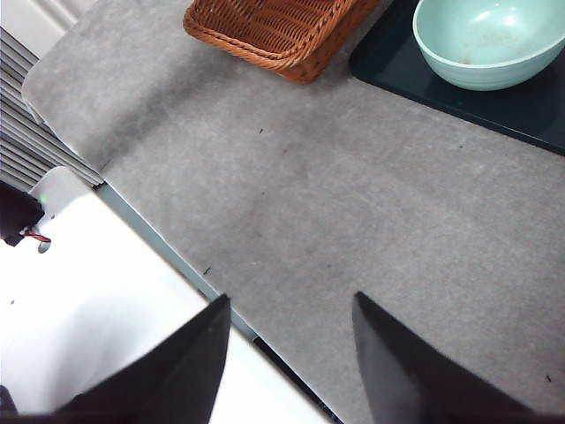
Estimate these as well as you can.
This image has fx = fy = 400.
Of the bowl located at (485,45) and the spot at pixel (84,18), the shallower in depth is the bowl located at (485,45).
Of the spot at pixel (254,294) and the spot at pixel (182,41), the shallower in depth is the spot at pixel (254,294).
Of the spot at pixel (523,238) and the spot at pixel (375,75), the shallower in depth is the spot at pixel (523,238).
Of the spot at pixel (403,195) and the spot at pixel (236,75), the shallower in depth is the spot at pixel (403,195).
